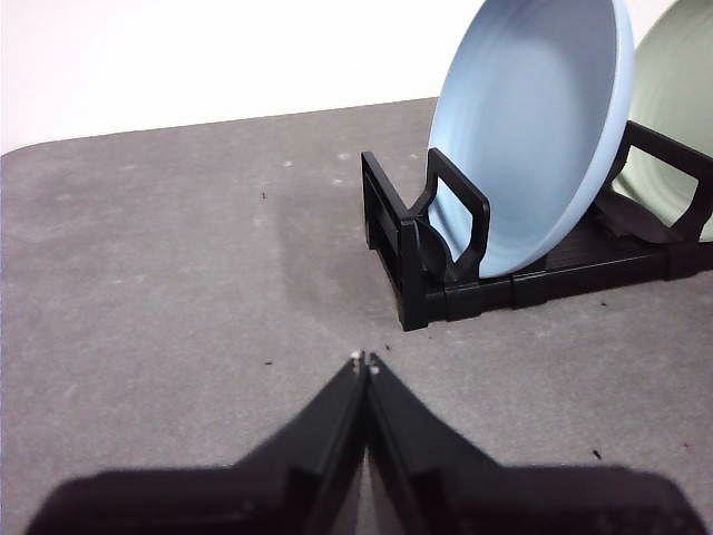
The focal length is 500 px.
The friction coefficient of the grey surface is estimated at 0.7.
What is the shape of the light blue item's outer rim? Round
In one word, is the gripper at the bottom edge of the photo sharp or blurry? Blurry
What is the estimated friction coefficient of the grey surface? 0.7
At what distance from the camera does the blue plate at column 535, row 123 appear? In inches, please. 13.0
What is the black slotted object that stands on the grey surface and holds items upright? A dish rack
